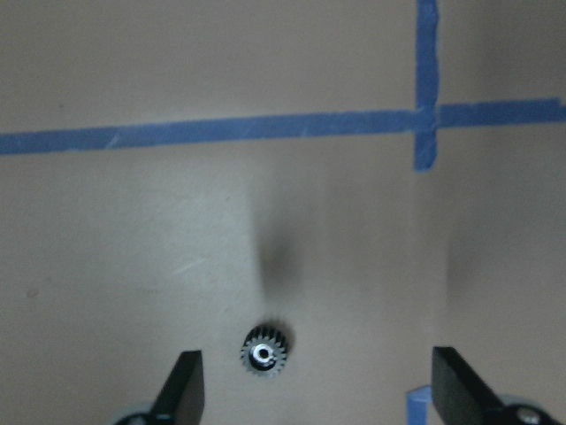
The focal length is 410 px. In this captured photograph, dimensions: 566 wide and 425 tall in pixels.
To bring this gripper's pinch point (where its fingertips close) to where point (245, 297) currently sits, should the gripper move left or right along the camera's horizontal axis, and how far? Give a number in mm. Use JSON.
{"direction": "left", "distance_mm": 31}

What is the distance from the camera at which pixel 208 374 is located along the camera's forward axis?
0.204m

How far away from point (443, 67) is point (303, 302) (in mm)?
120

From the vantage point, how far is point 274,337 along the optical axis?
0.191m

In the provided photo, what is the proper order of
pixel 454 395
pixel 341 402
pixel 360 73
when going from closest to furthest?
pixel 454 395
pixel 360 73
pixel 341 402

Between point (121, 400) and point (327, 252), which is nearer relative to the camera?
point (327, 252)

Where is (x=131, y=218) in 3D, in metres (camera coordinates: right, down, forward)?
(-0.073, 0.003, 0.194)

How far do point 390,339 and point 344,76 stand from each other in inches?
4.78

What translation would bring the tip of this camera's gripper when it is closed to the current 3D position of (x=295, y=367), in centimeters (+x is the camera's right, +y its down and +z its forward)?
(-0.6, 1.7, 3.9)

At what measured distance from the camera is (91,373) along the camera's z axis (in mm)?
209

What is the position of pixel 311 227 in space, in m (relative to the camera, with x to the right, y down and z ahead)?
(0.012, 0.007, 0.188)

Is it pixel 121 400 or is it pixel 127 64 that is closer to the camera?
pixel 127 64

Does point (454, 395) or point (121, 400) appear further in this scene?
point (121, 400)

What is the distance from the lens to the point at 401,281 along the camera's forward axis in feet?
0.618

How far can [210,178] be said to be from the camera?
0.618ft

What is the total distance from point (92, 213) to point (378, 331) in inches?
5.75

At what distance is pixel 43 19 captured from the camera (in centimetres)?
18.4

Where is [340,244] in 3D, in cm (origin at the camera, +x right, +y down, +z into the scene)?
(2.5, 1.5, 18.8)

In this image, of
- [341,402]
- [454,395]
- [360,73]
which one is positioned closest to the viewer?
[454,395]

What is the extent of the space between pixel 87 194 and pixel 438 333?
177mm

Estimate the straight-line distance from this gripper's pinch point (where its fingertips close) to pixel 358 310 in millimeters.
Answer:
41

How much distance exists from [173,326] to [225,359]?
0.030 metres

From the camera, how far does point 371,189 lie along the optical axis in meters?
0.183

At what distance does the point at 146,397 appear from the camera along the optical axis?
0.685 feet

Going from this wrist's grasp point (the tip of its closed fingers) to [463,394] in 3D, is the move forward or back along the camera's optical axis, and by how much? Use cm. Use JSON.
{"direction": "back", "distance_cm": 3.9}

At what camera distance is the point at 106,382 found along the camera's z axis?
210mm

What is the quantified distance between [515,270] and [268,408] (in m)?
0.134
